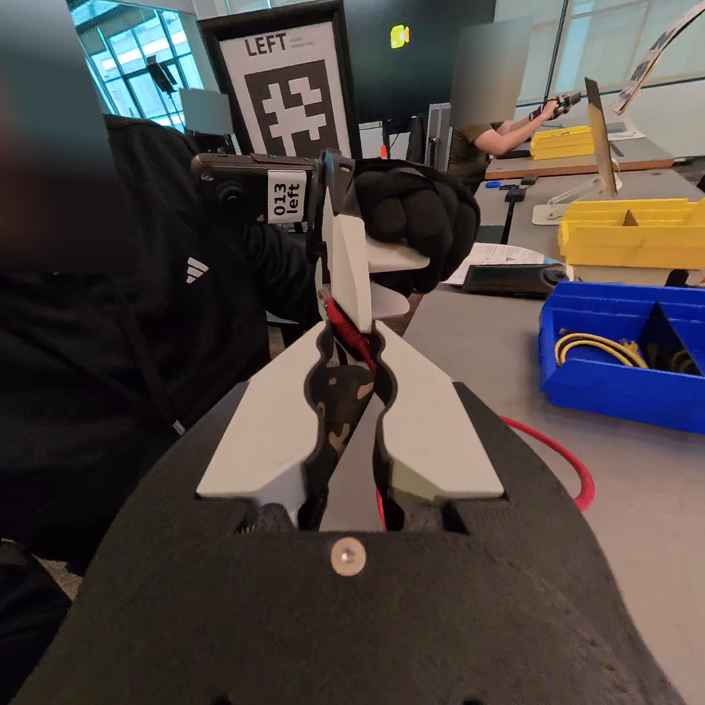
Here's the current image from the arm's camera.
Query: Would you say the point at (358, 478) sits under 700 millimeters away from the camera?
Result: yes
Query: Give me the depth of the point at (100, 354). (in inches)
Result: approximately 10.8 inches
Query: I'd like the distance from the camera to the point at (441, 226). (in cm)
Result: approximately 16.5 centimeters
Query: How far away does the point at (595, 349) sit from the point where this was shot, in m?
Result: approximately 0.508 meters
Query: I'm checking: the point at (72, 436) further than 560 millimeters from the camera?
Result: no
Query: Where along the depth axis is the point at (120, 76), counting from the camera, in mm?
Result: approximately 4283 millimeters
